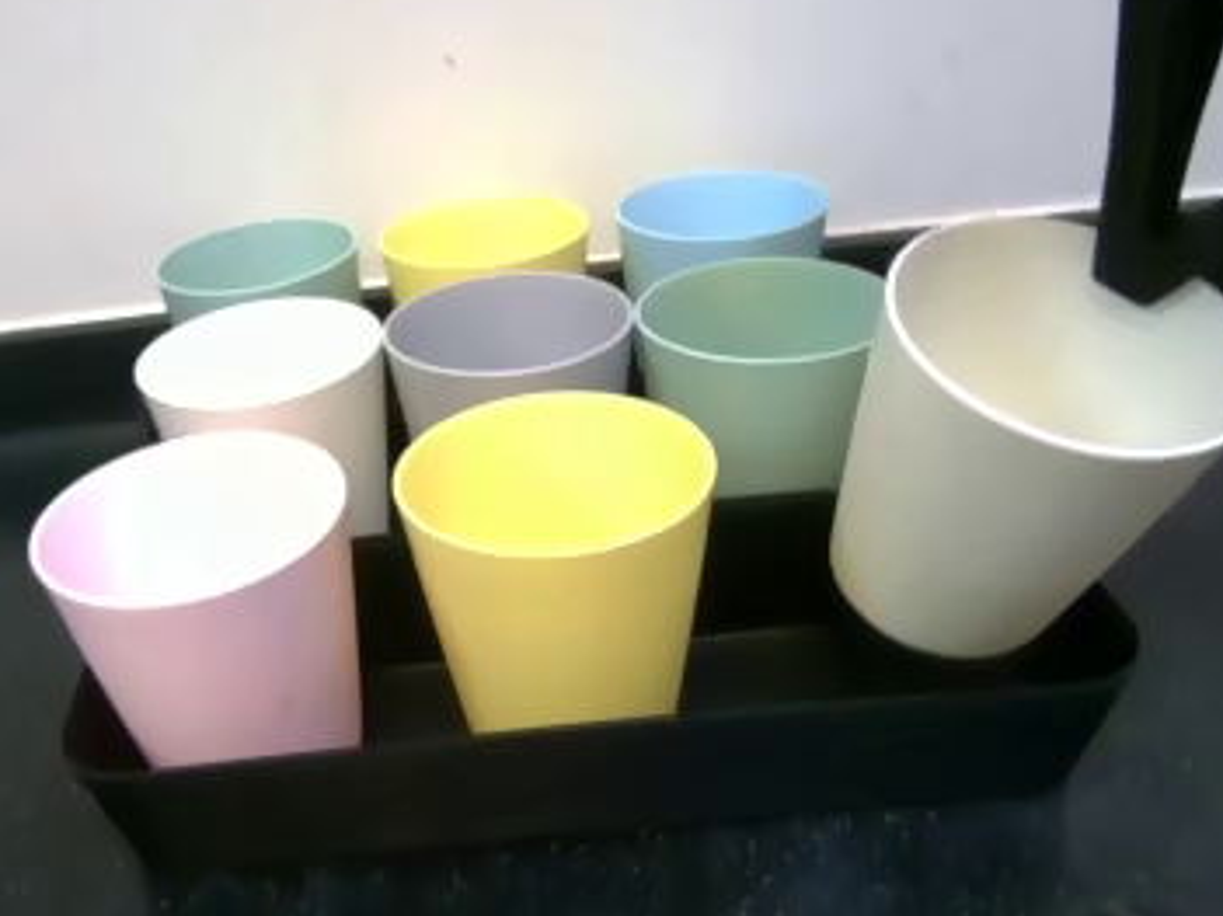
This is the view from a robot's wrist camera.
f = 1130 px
<question>In terms of the image's left and right, which way does the yellow cup near [552, 482] go to reach the black tray near [831, 722]?
[A] left
[B] right</question>
<answer>[B]</answer>
<question>With respect to the picture, does the black tray near [831, 722] head down or up to reach the green cup near [754, 325]?
[A] down
[B] up</question>
<answer>[B]</answer>
<question>If the robot picked up the yellow cup near [552, 482], would it need to carry it left or right to reach the green cup near [754, 325]?
[A] left
[B] right</question>
<answer>[B]</answer>
<question>Take the yellow cup near [552, 482] as the reference point: in the frame, is the black tray near [831, 722] up or down from it?
[A] up
[B] down</question>
<answer>[B]</answer>
<question>in the frame, does the white cup near [1057, 398] sit left or right of the green cup near [754, 325]?
[A] right
[B] left</question>
<answer>[A]</answer>
<question>On screen, relative to the black tray near [831, 722], is the white cup near [1057, 398] up or down?
[A] up
[B] down</question>
<answer>[A]</answer>
<question>Quick check: is the yellow cup near [552, 482] less than 10 cm wide?
[A] No
[B] Yes</question>
<answer>[B]</answer>
